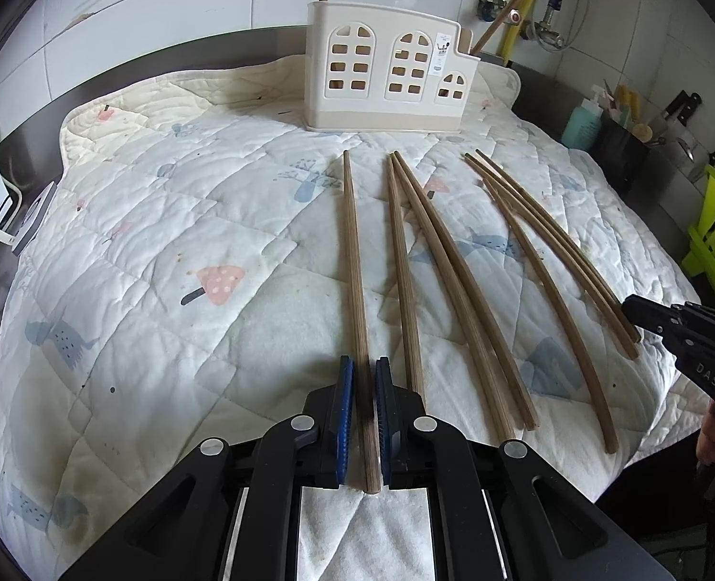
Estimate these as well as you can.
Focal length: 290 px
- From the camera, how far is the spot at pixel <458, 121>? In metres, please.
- About 0.306 m.
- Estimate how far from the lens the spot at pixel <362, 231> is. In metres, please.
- About 0.179 m.
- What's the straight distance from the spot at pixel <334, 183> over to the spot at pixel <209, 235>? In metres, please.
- About 0.098 m.
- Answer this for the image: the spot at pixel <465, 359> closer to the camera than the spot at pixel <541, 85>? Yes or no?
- Yes.
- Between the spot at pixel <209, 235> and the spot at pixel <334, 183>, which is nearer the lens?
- The spot at pixel <209, 235>.
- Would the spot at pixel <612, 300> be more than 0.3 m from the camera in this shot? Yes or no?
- No.
